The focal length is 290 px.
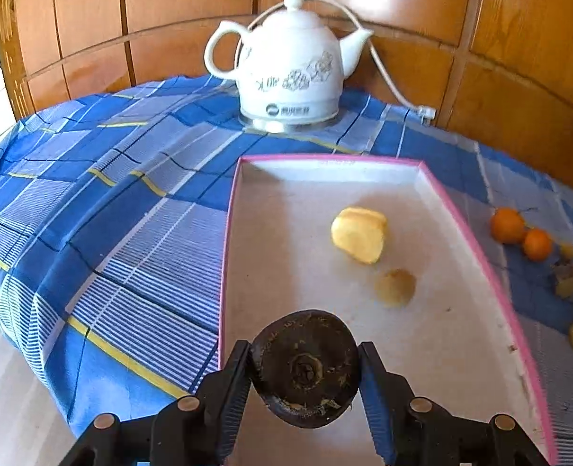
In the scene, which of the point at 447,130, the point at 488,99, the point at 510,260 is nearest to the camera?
the point at 510,260

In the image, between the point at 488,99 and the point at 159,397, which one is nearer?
the point at 159,397

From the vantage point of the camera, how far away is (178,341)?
0.550 ft

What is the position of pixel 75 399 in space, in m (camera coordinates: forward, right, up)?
(0.143, -0.157, -0.112)

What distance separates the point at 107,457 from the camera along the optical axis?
0.045 meters

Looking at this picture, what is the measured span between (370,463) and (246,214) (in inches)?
8.24

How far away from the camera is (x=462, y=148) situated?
0.404 metres

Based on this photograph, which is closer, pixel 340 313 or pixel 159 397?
pixel 159 397

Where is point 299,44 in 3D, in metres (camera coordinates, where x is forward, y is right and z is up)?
(0.313, 0.012, 0.241)

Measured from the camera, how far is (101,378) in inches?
5.82

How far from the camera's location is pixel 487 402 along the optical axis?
13.3cm

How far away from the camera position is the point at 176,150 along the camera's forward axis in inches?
13.16

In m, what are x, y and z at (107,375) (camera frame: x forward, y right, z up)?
(0.148, -0.121, -0.088)

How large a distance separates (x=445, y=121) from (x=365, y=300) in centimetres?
46.0

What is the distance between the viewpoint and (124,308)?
0.184 meters

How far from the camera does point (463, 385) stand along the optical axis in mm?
144

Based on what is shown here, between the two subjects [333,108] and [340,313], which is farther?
[333,108]

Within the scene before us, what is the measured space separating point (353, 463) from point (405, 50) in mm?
572

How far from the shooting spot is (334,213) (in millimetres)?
258

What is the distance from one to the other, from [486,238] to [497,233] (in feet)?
0.050

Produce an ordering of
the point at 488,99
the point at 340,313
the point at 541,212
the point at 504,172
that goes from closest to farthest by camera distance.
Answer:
the point at 340,313
the point at 541,212
the point at 504,172
the point at 488,99

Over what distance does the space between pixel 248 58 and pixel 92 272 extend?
0.318 m

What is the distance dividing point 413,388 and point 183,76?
0.745 m
